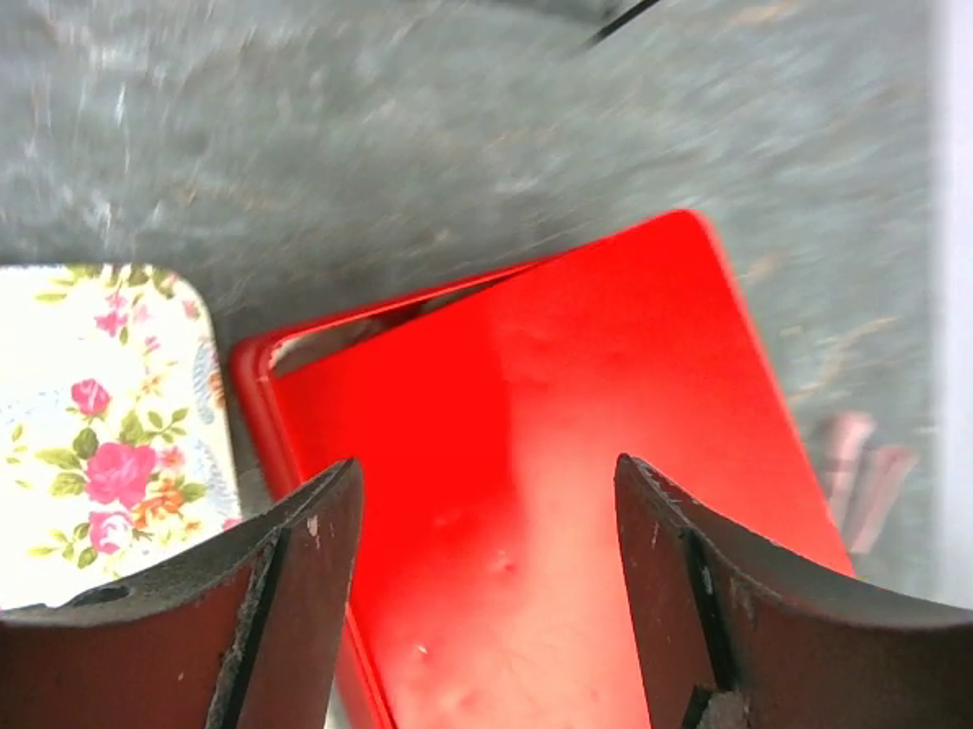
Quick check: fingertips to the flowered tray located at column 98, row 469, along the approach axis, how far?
1.9 inches
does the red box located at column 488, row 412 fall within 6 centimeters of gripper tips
nope
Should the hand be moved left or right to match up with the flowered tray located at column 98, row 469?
left
